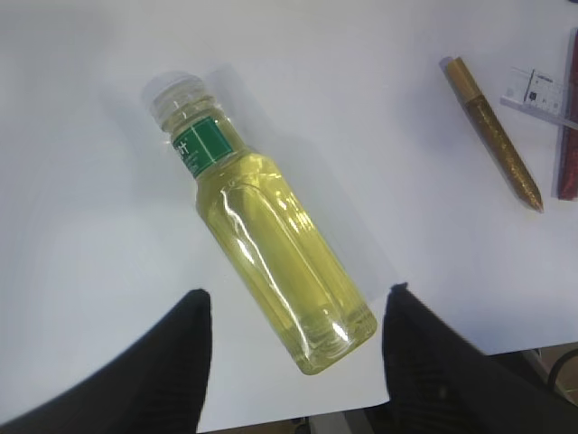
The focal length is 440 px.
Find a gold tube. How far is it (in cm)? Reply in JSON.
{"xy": [476, 104], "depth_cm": 32.8}
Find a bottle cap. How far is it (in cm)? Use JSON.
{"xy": [169, 90], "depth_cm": 29.1}
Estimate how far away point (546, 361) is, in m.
0.357
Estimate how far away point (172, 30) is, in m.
0.330
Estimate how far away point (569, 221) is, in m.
0.343
